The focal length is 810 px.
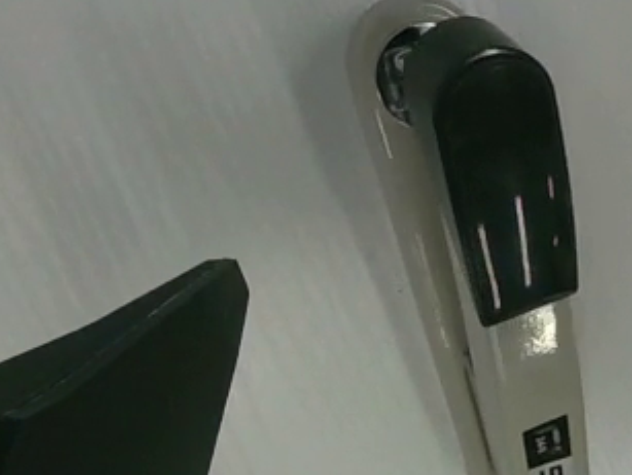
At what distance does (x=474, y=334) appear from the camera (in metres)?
0.191

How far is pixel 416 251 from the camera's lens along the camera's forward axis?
23.0 centimetres

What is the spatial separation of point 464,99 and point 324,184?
73 mm

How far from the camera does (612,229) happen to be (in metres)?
0.238

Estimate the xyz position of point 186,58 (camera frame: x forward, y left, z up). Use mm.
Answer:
(208, 32, 45)

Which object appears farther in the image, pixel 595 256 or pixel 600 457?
pixel 600 457

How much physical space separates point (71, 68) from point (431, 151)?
94 millimetres

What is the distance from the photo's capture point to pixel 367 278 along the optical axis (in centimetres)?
23.1

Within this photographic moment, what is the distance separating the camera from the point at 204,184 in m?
0.217

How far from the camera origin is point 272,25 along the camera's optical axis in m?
0.208

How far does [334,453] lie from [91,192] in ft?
0.333

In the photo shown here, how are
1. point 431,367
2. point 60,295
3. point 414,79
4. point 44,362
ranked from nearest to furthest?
point 44,362
point 414,79
point 60,295
point 431,367

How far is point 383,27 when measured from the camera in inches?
8.32

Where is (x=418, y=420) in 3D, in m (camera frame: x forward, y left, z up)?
(0.245, -0.031, -0.055)

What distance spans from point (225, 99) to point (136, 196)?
0.033 metres

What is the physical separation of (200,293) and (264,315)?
9.5cm

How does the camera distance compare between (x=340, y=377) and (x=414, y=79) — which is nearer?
(x=414, y=79)

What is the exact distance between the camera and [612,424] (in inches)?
10.12

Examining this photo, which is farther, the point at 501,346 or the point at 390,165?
the point at 390,165

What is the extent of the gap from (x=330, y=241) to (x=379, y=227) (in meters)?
0.014

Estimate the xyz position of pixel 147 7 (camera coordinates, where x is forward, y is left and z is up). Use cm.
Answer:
(20.3, 4.1, 5.6)

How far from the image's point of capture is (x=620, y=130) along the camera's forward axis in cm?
22.9

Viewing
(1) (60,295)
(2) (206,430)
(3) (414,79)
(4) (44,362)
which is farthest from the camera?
(1) (60,295)
